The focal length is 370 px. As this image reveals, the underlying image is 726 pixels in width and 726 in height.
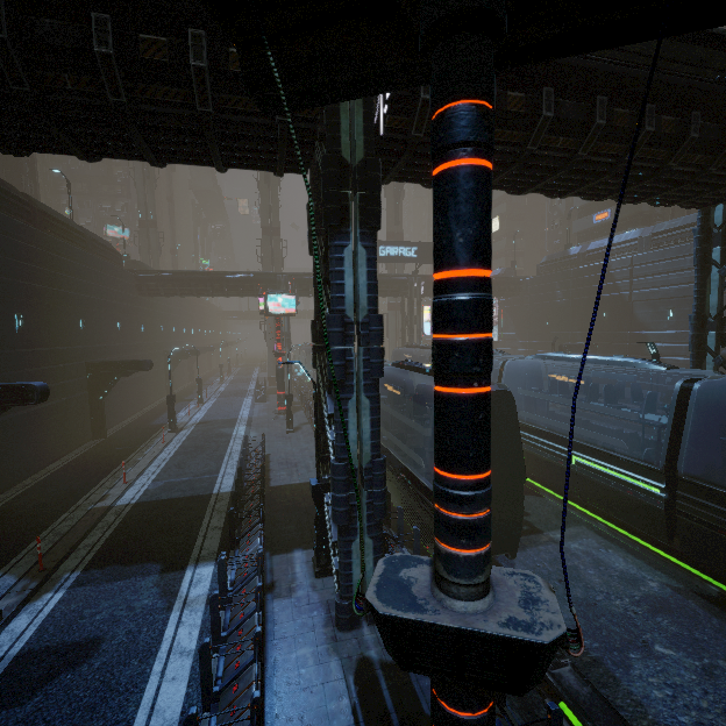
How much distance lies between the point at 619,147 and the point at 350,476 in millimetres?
9567

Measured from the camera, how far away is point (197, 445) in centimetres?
2183

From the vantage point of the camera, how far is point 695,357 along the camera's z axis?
13362 mm

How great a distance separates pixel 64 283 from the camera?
69.1 ft

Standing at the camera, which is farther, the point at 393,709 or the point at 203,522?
the point at 203,522

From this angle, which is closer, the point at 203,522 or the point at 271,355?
the point at 203,522

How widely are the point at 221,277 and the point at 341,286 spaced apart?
30.1 m

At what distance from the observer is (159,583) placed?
959 centimetres

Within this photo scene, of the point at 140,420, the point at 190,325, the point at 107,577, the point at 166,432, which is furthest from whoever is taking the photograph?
the point at 190,325

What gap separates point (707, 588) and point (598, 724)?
6958 millimetres

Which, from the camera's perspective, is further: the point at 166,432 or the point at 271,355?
the point at 271,355

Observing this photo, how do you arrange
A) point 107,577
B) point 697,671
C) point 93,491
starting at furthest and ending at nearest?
point 93,491
point 107,577
point 697,671

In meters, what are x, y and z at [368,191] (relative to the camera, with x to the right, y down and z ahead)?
(0.11, -3.35, 7.29)

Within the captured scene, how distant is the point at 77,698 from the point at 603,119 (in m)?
15.1

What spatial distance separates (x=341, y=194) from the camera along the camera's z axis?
719 cm

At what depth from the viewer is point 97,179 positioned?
2568 inches

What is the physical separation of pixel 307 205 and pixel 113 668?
35.5 ft

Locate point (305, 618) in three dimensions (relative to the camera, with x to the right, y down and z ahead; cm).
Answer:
(-128, 571, 829)

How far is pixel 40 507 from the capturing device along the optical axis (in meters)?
14.1

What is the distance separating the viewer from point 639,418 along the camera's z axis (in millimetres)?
12023

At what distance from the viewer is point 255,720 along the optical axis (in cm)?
498

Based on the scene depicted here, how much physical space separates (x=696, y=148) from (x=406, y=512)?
41.3 feet

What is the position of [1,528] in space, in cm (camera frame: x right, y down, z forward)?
(-1225, 563, 1260)
